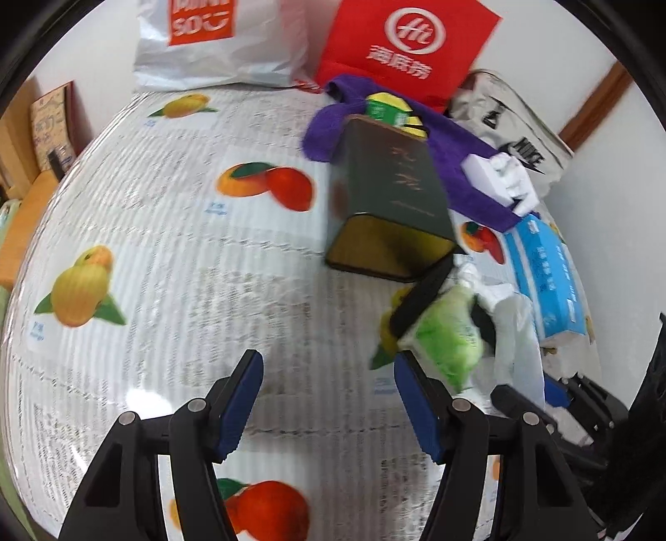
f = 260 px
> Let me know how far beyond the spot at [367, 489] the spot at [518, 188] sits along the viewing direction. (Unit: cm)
About 18.0 centimetres.
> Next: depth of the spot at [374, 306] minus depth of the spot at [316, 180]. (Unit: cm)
About -3.4 centimetres.
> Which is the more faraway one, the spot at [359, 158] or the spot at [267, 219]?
The spot at [267, 219].
